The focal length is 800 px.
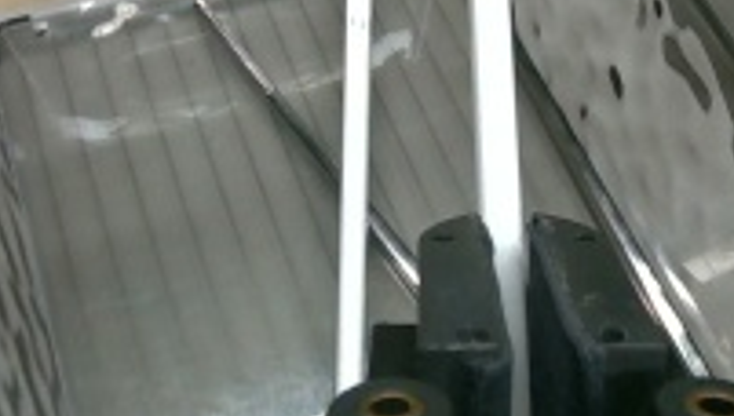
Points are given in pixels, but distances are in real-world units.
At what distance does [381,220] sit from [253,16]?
80 mm

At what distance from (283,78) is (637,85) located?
10.2 centimetres

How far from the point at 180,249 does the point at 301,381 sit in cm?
4.7

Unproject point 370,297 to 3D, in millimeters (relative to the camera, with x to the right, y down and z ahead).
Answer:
(1, 23, 204)

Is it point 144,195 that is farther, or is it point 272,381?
point 144,195

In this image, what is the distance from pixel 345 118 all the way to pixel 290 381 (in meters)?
0.077

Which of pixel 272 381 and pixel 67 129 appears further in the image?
pixel 67 129

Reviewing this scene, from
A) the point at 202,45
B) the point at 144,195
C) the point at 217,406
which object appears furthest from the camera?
the point at 202,45

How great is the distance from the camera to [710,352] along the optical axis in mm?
192

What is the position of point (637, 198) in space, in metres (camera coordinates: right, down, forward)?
(0.072, -0.002, 0.204)

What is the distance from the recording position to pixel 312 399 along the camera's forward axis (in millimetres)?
192

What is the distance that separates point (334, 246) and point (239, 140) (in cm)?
4.2

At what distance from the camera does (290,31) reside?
0.804 feet

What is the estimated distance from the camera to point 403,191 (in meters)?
0.220

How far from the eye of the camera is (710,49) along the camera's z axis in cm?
16.3

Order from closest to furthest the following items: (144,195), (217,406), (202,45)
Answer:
1. (217,406)
2. (144,195)
3. (202,45)

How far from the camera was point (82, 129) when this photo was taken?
0.225 metres

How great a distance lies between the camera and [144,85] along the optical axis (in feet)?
0.766

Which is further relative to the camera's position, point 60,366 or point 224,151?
point 224,151

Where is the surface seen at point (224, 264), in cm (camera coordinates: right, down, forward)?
(-3.6, 1.5, 20.8)

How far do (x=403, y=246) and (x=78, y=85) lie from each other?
0.103m

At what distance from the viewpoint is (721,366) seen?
189 mm

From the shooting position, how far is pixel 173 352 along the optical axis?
0.646ft
